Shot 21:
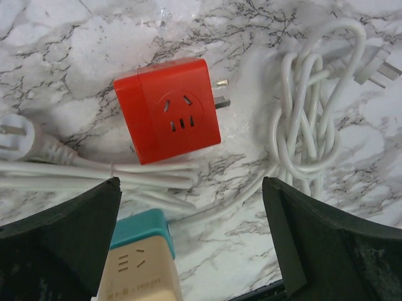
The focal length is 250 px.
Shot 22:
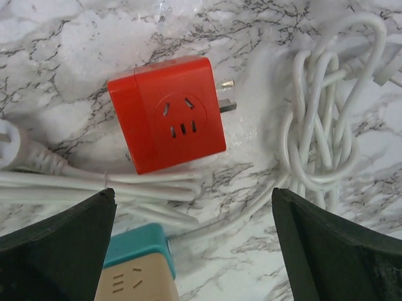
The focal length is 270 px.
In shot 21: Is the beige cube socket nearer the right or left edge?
left
